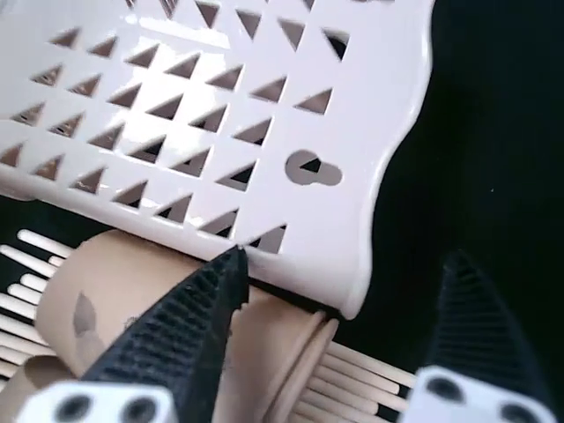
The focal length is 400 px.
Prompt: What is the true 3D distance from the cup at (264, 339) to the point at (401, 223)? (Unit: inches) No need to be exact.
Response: Approximately 4 inches.

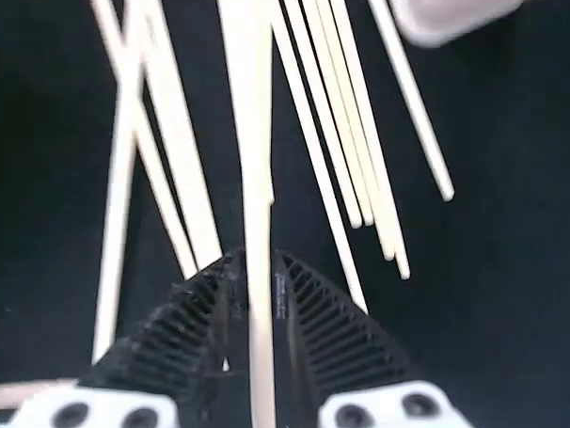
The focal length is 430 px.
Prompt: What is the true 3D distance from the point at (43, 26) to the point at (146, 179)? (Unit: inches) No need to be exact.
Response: Approximately 3 inches.

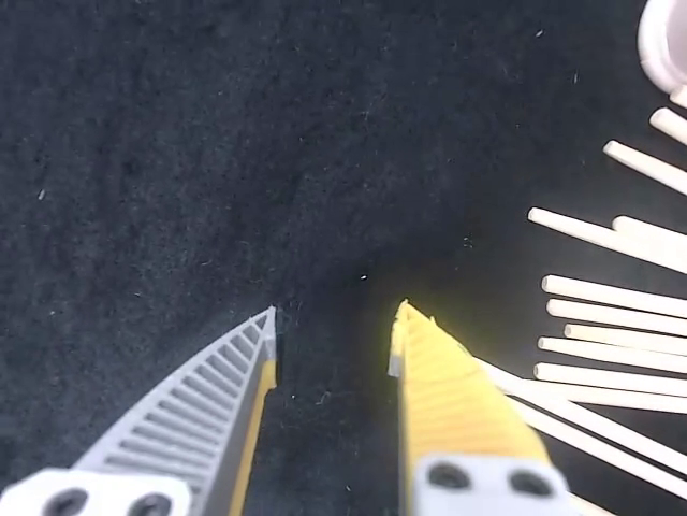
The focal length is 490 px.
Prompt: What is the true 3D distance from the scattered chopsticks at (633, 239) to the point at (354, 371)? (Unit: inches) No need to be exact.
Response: Approximately 4 inches.

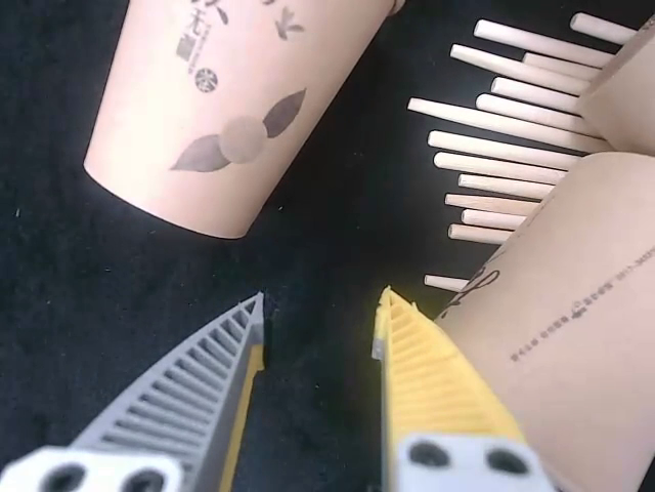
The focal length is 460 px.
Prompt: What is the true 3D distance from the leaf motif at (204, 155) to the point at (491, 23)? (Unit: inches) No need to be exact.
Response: Approximately 5 inches.

